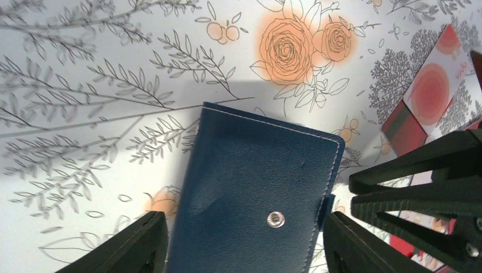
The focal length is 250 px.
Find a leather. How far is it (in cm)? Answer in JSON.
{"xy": [263, 165], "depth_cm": 12.9}
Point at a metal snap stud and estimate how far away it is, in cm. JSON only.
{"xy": [275, 220], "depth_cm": 13.2}
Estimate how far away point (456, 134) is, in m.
0.16
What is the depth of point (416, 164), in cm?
16.0
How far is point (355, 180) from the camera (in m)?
0.18
